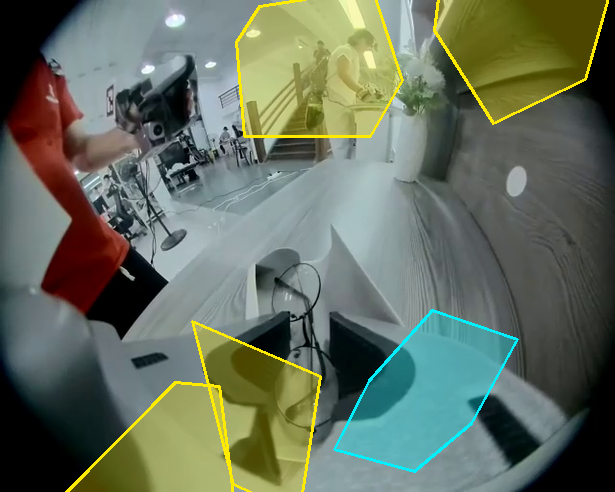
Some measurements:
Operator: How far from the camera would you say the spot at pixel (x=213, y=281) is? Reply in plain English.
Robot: Roughly 6.7 in from the viewpoint.
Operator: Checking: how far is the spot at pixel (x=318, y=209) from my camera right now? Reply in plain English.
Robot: Estimated at 10.7 in.
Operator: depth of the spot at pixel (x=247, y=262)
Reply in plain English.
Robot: About 7.4 in from the camera.
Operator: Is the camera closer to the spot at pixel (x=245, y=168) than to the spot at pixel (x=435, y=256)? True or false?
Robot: false
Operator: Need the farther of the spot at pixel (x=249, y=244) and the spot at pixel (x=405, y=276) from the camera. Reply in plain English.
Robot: The spot at pixel (x=249, y=244) is deeper.
